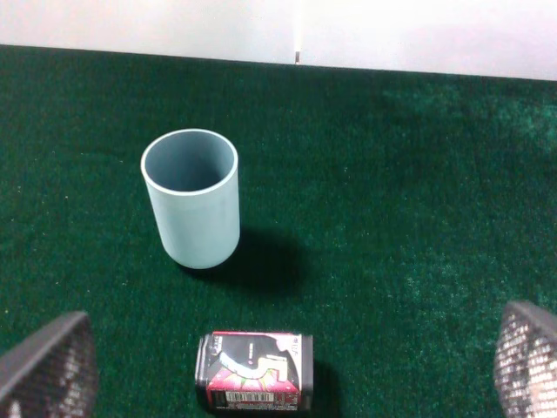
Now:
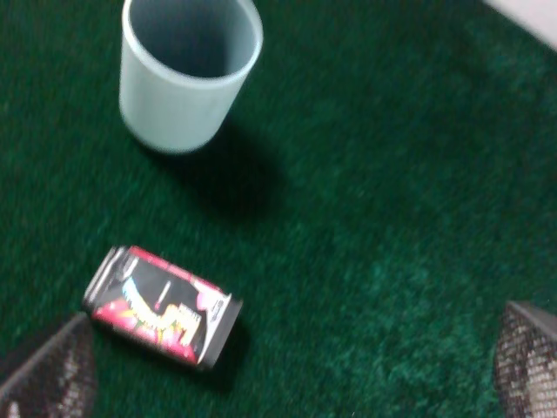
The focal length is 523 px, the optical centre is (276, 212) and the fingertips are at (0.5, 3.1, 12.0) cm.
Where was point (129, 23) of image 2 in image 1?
[148, 176]
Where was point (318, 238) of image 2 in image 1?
[352, 277]
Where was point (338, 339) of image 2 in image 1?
[408, 343]
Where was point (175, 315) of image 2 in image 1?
[266, 363]
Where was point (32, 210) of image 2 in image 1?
[134, 351]
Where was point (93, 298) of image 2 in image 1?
[202, 377]
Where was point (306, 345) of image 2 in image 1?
[385, 359]
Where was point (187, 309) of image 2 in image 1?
[273, 354]
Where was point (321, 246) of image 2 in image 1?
[356, 282]
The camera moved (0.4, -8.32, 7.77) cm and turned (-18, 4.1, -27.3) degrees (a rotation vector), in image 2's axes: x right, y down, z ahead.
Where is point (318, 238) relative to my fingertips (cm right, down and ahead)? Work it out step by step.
In image 1: (352, 277)
Lens distortion: small
Corrected for the turn = (352, 277) rotated by (18, -4.1, 27.3) degrees = (316, 136)
Shift in y = 136 - 238 = -102 px
Pixels from centre = 136 - 212 = -76 px
Depth = (focal length * move down - pixels from centre * move ahead) / shift = (523 * (-8.32) - (-76) * 7.77) / (-102) = (-4351.36 - (-590.52)) / (-102) = -3760.84 / (-102) = 36.9 cm
Right of the camera = (x - centre x) * depth / focal length = (318 - 276) * 36.9 / 523 = 3.0 cm
Down from the camera = (y - centre y) * depth / focal length = (238 - 212) * 36.9 / 523 = 1.8 cm
Offset = (right, down, depth) - fingertips = (3.0, 1.8, 36.9) - (0.5, 3.1, 12.0) = (2.5, -1.3, 24.9) cm
Between the fingers? no
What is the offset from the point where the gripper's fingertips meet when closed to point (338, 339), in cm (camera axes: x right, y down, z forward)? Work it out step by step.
In image 1: (408, 343)
Lens distortion: small
Corrected for the turn = (408, 343) rotated by (18, -4.1, 27.3) degrees = (332, 216)
Shift in y = 216 - 339 = -123 px
Pixels from centre = 216 - 212 = 4 px
Depth = (focal length * move down - pixels from centre * move ahead) / shift = (523 * (-8.32) - 4 * 7.77) / (-123) = (-4351.36 - 31.08) / (-123) = -4382.44 / (-123) = 35.6 cm
Right of the camera = (x - centre x) * depth / focal length = (338 - 276) * 35.6 / 523 = 4.2 cm
Down from the camera = (y - centre y) * depth / focal length = (339 - 212) * 35.6 / 523 = 8.6 cm
Offset = (right, down, depth) - fingertips = (4.2, 8.6, 35.6) - (0.5, 3.1, 12.0) = (3.7, 5.5, 23.6) cm
Between the fingers? no
